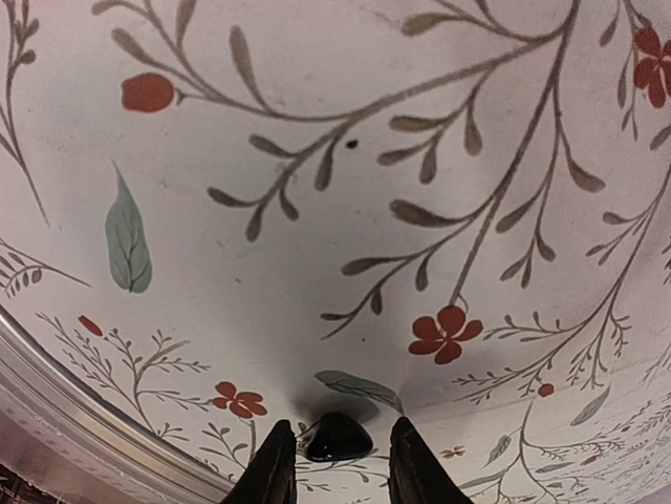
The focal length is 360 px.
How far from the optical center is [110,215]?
64 mm

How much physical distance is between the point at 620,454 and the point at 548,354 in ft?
0.482

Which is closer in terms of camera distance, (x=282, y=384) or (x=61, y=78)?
(x=61, y=78)

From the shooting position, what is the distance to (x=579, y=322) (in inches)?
2.97

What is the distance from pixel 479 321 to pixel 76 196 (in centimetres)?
9.3

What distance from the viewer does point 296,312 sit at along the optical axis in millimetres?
75

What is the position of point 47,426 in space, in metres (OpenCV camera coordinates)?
(-0.164, 0.100, 0.138)

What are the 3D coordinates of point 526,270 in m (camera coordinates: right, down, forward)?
(0.039, 0.004, 0.067)

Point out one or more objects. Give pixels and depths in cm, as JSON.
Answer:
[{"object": "small glossy black earbud", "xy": [336, 436], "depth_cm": 9.7}]

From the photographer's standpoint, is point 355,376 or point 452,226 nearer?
point 452,226

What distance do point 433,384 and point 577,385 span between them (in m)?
0.052

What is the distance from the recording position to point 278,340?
81mm

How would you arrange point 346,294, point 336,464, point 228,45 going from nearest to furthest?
point 228,45 < point 346,294 < point 336,464

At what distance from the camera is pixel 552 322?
0.075 metres

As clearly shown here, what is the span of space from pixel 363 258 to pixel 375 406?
0.172 ft

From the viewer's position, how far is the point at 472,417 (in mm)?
100

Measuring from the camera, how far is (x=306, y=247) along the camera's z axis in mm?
66

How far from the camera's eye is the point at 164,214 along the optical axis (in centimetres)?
6.3
